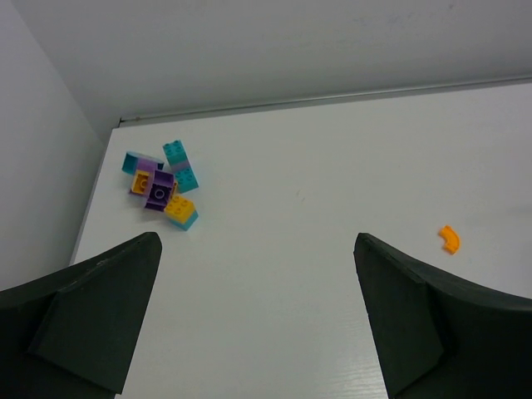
If the frame stays fixed, which way must the picture move to put the yellow lego at 179,208 in the centre, left or right?

right

Should a rope on the purple lego at 160,186 be pulled leftwards to centre it in the frame?

no

Which half of the picture would contain the purple lego at 160,186, left or right, after a flip that keeps the left and right edges where they are?

left

Looking through the wrist camera, on which side of the gripper would you not find the yellow lego at 179,208: right or left?

right

